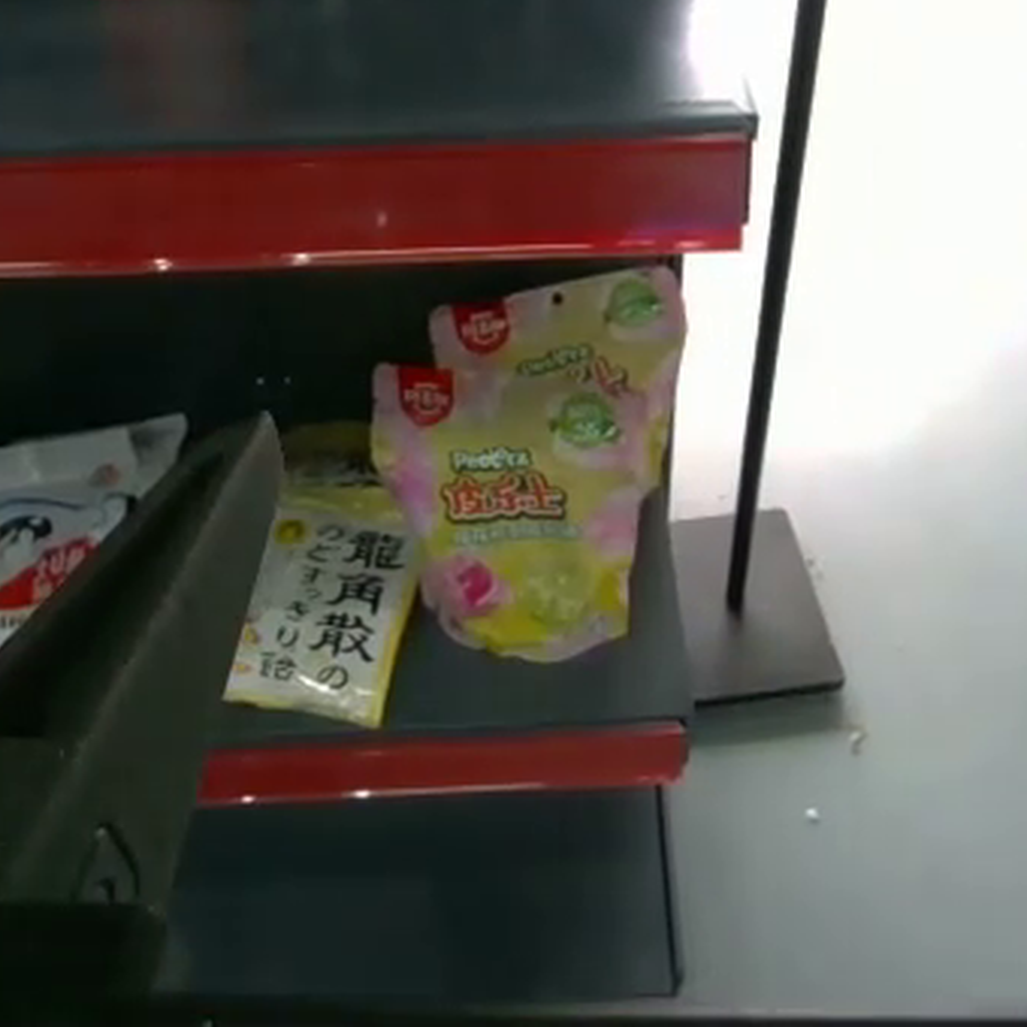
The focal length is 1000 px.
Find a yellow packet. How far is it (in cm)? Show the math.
Pixel: (505, 451)
Edge pixels: (404, 509), (636, 523)
Apparent span = √((636 − 404)² + (523 − 509)²) = 232 px
Real span ≈ 14.8 cm
Distance from the camera = focal length × real span / apparent span = 1000 × 14.8 / 232 = 63.8 cm
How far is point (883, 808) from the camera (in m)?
1.159
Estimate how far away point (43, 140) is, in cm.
34.3
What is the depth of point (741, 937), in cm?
106.5
